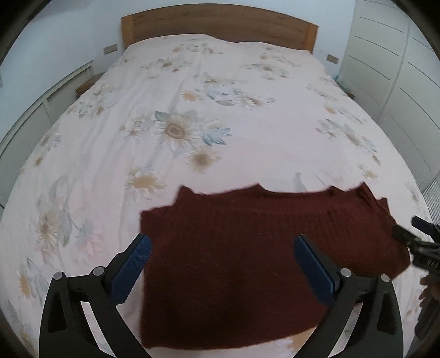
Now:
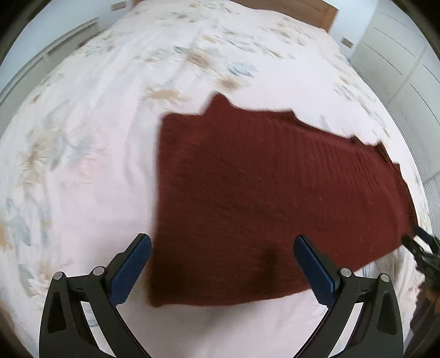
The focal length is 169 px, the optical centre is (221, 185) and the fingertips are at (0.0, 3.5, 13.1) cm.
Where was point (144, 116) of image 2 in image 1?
[129, 208]
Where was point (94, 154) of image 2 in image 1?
[96, 239]
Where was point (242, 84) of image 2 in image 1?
[213, 158]
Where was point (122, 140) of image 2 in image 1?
[116, 228]
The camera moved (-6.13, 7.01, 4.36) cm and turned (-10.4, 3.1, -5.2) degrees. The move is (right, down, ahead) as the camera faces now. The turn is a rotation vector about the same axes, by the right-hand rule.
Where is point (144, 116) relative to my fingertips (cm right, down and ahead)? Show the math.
Same point in image 1: (129, 208)
Lens distortion: too large to triangulate
Estimated depth ≈ 20.5 cm
Right of the camera ≈ -10.9 cm
Down from the camera ≈ -9.6 cm
From the fingertips = (right, down, depth) - fingertips = (-10.9, -9.6, 20.5) - (0.0, 3.5, 13.1) = (-10.9, -13.1, 7.4) cm
Would closing now pinch that exact spot? no
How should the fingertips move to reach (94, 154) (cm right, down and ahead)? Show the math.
Same point in image 1: (96, 239)
Lens distortion: too large to triangulate
Estimated depth ≈ 17.1 cm
Right of the camera ≈ -16.6 cm
Down from the camera ≈ -4.1 cm
From the fingertips = (right, down, depth) - fingertips = (-16.6, -4.1, 17.1) - (0.0, 3.5, 13.1) = (-16.6, -7.6, 4.0) cm
Would closing now pinch that exact spot? no
